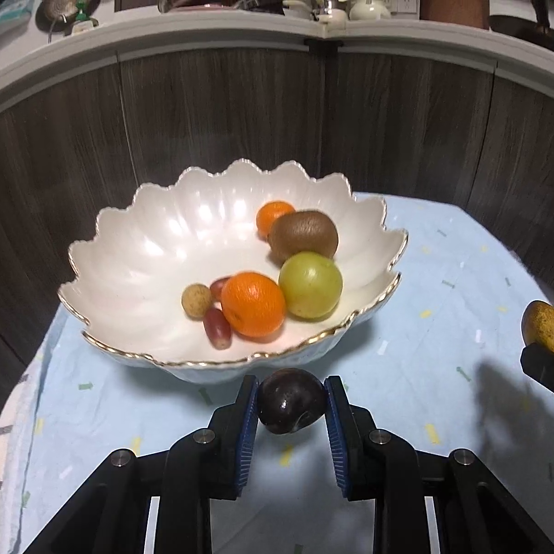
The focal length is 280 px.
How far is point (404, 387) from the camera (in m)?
0.18
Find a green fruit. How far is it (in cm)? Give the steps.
Pixel: (311, 282)
Edge pixels: (299, 252), (323, 316)
Size in the image = sqrt((323 - 299)^2 + (316 - 252)^2) = 68 px
Actual size ≈ 4.9 cm
Distance = focal length * actual size / size in the image = 280 * 4.9 / 68 = 20.2 cm
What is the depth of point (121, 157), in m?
0.36
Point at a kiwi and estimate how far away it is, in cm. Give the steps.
Pixel: (295, 232)
Edge pixels: (268, 238), (337, 232)
Size in the image = sqrt((337 - 268)^2 + (238 - 232)^2) = 69 px
Actual size ≈ 6.1 cm
Distance = focal length * actual size / size in the image = 280 * 6.1 / 69 = 24.8 cm
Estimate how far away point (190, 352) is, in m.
0.19
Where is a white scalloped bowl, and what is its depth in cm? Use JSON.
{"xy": [180, 235], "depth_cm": 29.1}
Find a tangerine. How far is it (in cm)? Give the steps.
Pixel: (252, 301)
Edge pixels: (238, 273), (268, 334)
Size in the image = sqrt((268 - 238)^2 + (334 - 273)^2) = 68 px
Actual size ≈ 4.6 cm
Distance = focal length * actual size / size in the image = 280 * 4.6 / 68 = 18.9 cm
